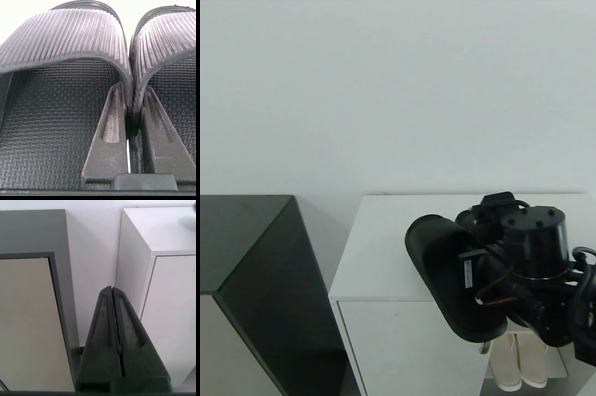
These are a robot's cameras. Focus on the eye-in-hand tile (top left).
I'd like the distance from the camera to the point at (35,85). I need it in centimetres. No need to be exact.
around 13 cm

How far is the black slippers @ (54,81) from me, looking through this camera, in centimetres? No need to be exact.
around 13 cm

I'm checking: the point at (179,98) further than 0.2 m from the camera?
no

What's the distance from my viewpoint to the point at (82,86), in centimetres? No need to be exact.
around 13 cm

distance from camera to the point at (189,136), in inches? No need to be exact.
around 4 in

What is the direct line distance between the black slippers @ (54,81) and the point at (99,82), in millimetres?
around 34 mm

